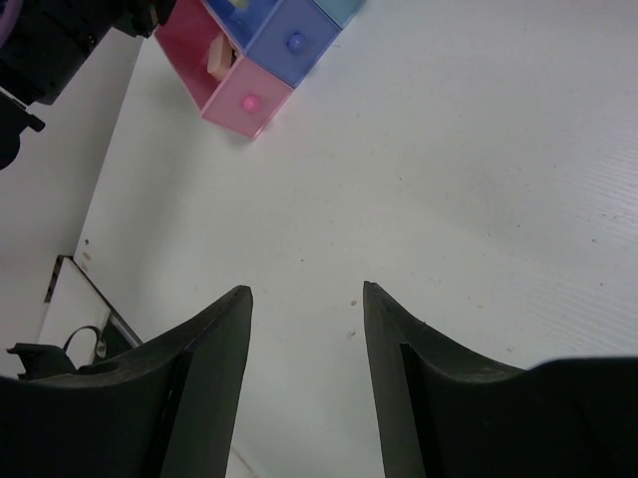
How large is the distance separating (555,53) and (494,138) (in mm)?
69

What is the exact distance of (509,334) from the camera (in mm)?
272

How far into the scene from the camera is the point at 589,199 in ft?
0.835

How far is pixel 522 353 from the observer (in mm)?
266

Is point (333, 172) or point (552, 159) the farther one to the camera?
point (333, 172)

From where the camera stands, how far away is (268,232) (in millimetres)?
417

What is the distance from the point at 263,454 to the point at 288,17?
414mm

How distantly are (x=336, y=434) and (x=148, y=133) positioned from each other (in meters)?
0.493

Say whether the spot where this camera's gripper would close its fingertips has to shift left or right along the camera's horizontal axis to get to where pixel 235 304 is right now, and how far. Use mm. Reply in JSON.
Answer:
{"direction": "left", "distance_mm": 21}

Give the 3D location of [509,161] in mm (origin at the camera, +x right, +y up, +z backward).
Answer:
(138, 58, -286)

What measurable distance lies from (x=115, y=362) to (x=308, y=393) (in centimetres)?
31.0

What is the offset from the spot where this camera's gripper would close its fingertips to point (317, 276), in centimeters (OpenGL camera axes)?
(0.2, -1.4, -22.5)

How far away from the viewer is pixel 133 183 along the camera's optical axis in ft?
1.953

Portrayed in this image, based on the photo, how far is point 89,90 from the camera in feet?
2.108

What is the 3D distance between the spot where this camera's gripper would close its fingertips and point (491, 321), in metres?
0.187

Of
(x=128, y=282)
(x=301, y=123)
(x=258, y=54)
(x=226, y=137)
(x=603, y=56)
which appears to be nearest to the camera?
(x=603, y=56)

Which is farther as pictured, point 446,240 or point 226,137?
point 226,137

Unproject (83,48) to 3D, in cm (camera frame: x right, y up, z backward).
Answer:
(-19.7, 16.1, -32.3)

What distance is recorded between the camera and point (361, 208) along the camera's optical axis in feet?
1.165

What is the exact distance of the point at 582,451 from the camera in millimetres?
30

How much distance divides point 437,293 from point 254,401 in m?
0.222

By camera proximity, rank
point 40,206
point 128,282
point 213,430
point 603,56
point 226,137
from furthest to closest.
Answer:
point 40,206
point 128,282
point 226,137
point 603,56
point 213,430

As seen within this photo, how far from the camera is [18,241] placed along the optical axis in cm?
64.9

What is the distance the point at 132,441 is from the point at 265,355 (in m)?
0.353

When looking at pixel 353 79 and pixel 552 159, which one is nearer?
pixel 552 159

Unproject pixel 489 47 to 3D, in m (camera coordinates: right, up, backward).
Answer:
(0.132, 0.152, -0.304)

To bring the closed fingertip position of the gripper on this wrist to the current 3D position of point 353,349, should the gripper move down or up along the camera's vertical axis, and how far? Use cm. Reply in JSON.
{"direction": "down", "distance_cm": 7.4}
